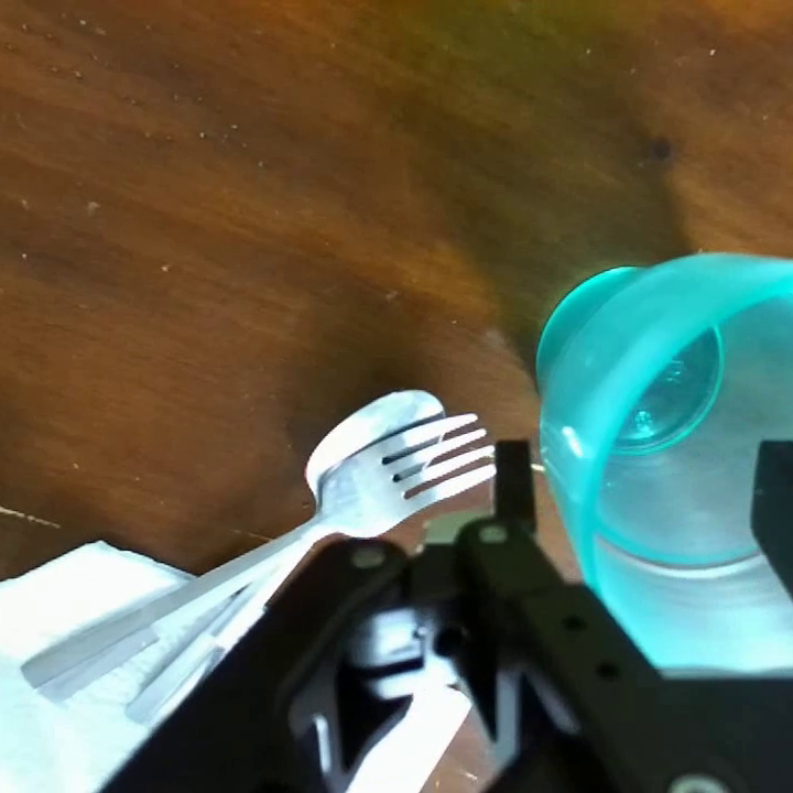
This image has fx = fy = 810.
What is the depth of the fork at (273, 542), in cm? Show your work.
Real size ≈ 17.7 cm
Opposite edges: (23, 672), (482, 435)
Size in pixels = √((482 - 23)² + (672 - 435)²) = 517 px
Depth = focal length × real size / size in pixels = 810 × 17.7 / 517 = 27.7 cm
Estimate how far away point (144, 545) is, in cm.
27.2
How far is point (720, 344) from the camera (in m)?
0.270
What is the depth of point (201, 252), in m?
0.251
